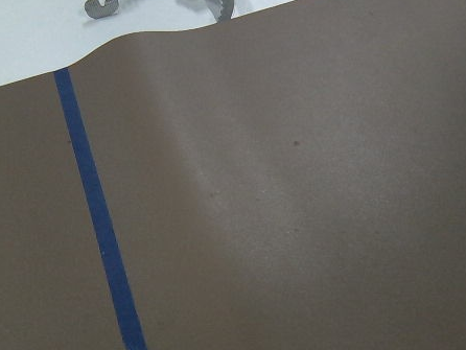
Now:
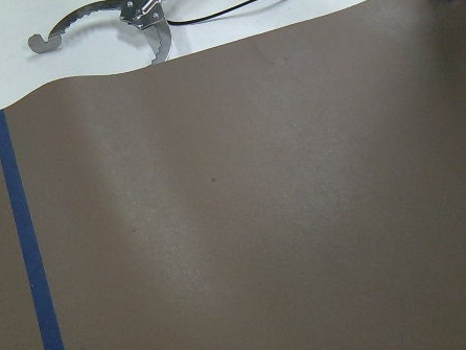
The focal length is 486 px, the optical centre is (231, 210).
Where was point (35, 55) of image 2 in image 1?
[91, 21]
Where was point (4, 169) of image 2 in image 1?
[70, 130]
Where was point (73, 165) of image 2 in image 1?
[143, 126]
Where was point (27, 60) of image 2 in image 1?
[84, 25]
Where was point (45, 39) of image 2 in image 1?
[102, 3]
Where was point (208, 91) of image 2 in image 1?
[286, 48]
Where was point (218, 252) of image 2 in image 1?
[305, 221]
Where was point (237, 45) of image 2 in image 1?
out of view
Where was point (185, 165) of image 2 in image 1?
[264, 127]
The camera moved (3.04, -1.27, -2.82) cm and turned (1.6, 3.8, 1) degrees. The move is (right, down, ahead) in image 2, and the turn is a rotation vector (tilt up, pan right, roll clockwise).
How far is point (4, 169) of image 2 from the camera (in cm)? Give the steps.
Same point in image 1: (70, 130)
Lens distortion: small
With the camera's turn undone = (70, 130) rotated by (-1.6, -3.8, -1) degrees = (33, 145)
Disparity in x = 33 - 4 = 29 px
Pixels from centre = 33 - 231 = -198 px
Depth = (focal length * move right - pixels from centre * move ahead) / disparity = (486 * 3.04 - (-198) * (-2.82)) / 29 = (1477.44 - 558.36) / 29 = 919.08 / 29 = 31.7 cm
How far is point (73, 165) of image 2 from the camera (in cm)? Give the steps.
Same point in image 1: (143, 126)
Lens distortion: small
With the camera's turn undone = (143, 126) rotated by (-1.6, -3.8, -1) degrees = (108, 141)
Disparity in x = 108 - 73 = 35 px
Pixels from centre = 108 - 231 = -123 px
Depth = (focal length * move right - pixels from centre * move ahead) / disparity = (486 * 3.04 - (-123) * (-2.82)) / 35 = (1477.44 - 346.86) / 35 = 1130.58 / 35 = 32.3 cm
